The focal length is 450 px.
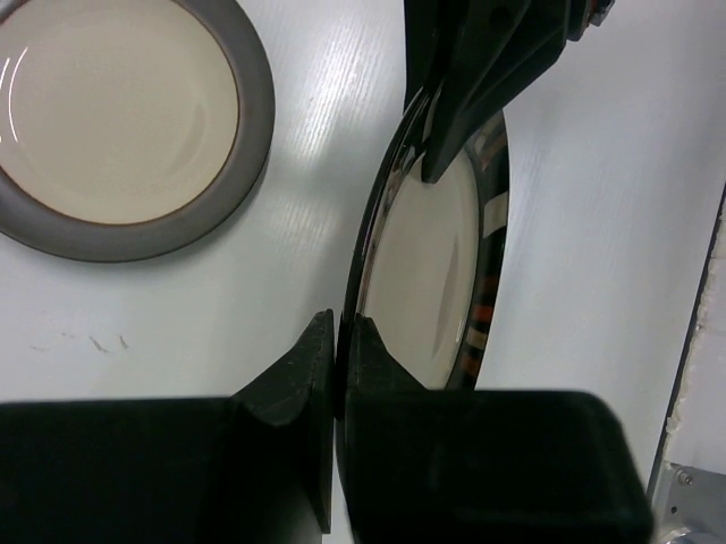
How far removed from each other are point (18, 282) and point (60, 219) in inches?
2.36

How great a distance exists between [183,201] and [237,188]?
0.04 m

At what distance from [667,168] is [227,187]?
15.13 inches

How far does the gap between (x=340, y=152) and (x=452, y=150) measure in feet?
0.57

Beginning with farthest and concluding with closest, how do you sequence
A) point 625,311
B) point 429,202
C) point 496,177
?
point 625,311
point 496,177
point 429,202

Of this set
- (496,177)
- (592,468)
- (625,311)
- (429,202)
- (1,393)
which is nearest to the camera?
(592,468)

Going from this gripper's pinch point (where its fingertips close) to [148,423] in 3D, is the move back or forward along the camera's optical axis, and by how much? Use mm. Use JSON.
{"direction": "back", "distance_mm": 116}

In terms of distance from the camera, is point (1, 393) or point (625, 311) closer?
point (1, 393)

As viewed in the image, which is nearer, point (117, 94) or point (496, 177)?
point (496, 177)

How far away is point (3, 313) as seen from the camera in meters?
0.31

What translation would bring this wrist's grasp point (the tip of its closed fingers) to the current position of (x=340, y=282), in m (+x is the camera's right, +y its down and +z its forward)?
(-0.014, -0.011, 0.202)

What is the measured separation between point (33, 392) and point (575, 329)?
0.43 m

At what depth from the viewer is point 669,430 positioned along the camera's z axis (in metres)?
0.40

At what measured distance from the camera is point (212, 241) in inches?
13.19

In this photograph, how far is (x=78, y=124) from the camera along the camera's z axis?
310 mm

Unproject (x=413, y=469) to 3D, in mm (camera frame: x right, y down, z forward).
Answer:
(3, 14, 31)

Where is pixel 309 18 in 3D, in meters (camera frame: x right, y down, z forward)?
(-0.046, -0.200, 0.347)

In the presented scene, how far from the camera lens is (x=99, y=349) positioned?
32.1 centimetres

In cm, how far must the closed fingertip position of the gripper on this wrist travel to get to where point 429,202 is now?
9.0

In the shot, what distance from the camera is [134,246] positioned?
0.994 ft

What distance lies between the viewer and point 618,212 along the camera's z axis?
0.39 metres

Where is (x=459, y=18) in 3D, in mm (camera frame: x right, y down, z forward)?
(35, -95, 165)

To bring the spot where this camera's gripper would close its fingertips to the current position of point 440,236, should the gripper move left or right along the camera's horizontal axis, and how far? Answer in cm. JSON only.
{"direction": "right", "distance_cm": 4.5}

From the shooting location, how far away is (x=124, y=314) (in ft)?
1.06

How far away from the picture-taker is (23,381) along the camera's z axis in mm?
313

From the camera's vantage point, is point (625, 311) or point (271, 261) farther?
point (625, 311)
